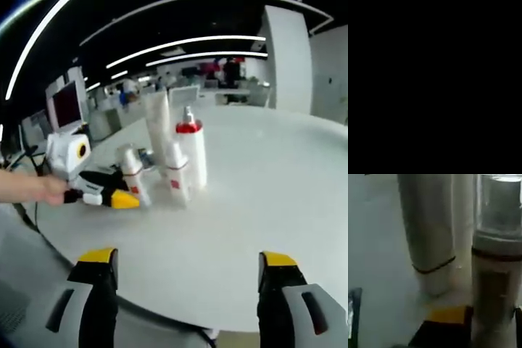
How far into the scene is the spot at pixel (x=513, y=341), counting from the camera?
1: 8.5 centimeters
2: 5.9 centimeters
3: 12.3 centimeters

3

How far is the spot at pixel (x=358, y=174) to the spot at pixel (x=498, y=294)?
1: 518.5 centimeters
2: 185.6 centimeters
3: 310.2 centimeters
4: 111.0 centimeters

3

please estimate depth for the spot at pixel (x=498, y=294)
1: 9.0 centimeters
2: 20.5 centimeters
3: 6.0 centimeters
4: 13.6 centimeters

1

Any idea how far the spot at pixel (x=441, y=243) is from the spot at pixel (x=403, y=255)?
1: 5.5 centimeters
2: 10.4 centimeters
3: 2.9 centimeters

2

